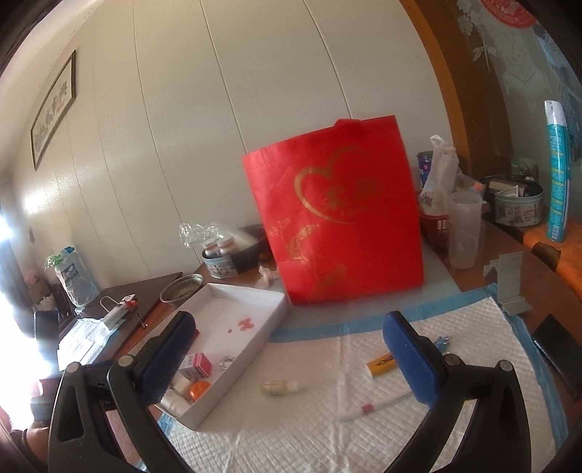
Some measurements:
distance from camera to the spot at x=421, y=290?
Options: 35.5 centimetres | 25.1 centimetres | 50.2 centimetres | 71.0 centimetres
35.5 centimetres
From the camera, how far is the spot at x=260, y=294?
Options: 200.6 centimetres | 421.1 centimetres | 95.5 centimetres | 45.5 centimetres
45.5 centimetres
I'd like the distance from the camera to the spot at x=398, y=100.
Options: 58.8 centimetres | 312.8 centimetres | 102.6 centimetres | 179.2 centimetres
58.8 centimetres
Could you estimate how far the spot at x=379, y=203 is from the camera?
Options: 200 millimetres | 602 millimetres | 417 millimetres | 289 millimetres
289 millimetres
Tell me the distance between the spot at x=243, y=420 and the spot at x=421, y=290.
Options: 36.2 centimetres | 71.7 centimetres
36.2 centimetres
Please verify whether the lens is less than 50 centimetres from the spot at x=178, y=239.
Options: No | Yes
No
